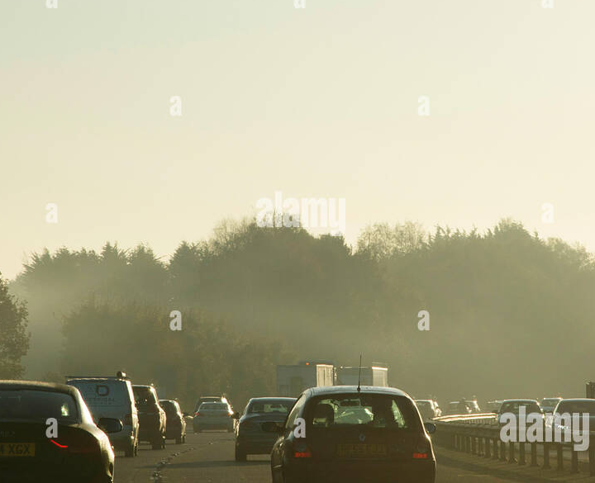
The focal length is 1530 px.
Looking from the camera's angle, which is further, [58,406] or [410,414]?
[410,414]

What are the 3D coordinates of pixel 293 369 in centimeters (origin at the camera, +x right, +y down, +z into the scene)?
(-18, 628, 7489)

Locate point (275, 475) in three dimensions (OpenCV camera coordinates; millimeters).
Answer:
(-276, 2962, 19276)

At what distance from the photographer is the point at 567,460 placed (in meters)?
36.4

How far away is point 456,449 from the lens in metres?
46.4

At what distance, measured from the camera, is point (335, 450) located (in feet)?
59.5

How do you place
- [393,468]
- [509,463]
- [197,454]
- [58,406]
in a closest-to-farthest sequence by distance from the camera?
[58,406], [393,468], [509,463], [197,454]

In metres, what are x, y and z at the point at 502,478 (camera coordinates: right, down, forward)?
(3.89, 4.50, 28.94)

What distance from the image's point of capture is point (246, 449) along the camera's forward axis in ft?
116

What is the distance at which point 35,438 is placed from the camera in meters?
13.9

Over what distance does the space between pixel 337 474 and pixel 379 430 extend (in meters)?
0.73

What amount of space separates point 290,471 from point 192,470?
13.5 meters

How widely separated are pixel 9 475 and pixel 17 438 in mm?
339

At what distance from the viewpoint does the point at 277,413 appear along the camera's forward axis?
125 feet

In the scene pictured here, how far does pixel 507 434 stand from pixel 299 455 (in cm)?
1830

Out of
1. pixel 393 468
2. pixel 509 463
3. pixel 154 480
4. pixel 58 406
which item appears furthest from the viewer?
pixel 509 463

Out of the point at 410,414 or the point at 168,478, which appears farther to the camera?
the point at 168,478

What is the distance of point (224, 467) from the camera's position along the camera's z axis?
32781 millimetres

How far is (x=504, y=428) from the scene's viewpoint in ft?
120

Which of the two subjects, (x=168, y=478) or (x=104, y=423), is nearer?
(x=104, y=423)

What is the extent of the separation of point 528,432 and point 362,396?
1547 cm

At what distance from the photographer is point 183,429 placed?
53.2m

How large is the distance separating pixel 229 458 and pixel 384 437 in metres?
20.8
